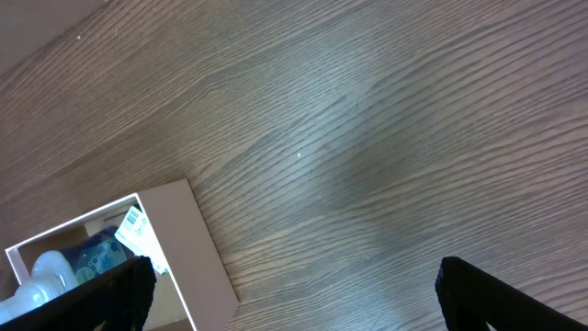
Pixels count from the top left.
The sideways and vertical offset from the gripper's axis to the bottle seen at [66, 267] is 10.0 in left and 6.7 in down.
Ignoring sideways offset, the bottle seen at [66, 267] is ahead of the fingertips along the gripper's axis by 7.1 in.
